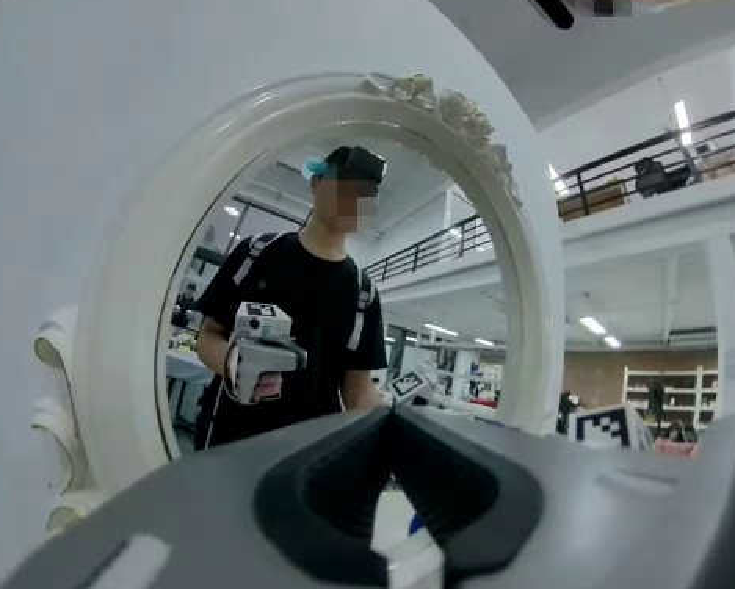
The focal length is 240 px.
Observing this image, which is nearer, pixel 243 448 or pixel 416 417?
pixel 243 448

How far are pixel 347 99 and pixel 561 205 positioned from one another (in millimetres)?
3436

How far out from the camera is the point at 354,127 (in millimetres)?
243

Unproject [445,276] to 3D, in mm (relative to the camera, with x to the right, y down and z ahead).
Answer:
(1208, -278, 3517)

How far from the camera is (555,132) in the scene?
266.7 cm

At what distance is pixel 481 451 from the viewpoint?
0.200 ft

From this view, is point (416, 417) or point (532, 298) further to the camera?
point (532, 298)

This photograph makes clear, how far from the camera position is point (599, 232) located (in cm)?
169.8

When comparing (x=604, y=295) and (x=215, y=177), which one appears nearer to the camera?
(x=215, y=177)

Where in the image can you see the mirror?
(301, 295)

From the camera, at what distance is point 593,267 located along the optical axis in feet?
6.23

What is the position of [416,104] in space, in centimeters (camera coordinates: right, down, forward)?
(5.7, -24.0, 24.4)

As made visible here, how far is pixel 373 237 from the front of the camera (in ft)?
19.62

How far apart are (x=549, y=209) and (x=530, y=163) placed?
138mm

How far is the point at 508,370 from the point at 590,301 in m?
4.42

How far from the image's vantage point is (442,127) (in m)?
0.27

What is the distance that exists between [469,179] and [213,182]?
349 mm

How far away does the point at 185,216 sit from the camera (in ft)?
0.47
